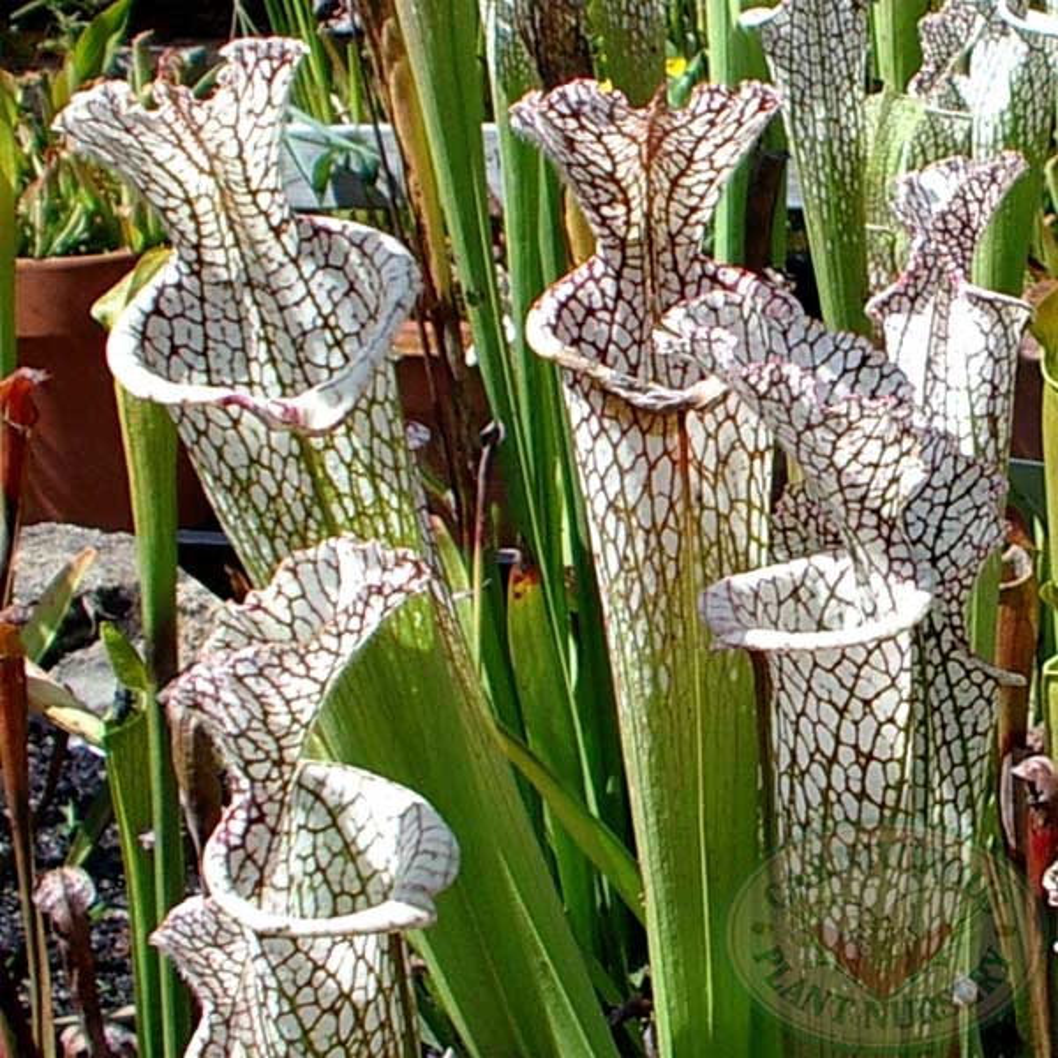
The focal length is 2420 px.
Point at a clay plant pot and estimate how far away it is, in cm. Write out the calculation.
Position in the image: (78, 399)
Edge pixels: (50, 258), (103, 526)
Apparent size = √((103 - 50)² + (526 - 258)²) = 273 px
True size ≈ 10.5 cm
Distance from the camera = focal length × true size / apparent size = 2420 × 10.5 / 273 = 93.1 cm
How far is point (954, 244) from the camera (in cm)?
36.3
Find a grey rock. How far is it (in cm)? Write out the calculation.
Position in the image: (99, 603)
Edge pixels: (18, 542), (184, 665)
Apparent size = √((184 - 18)² + (665 - 542)²) = 207 px
True size ≈ 7.3 cm
Distance from the camera = focal length × true size / apparent size = 2420 × 7.3 / 207 = 85.3 cm
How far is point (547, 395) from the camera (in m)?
0.461
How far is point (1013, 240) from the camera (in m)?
0.450
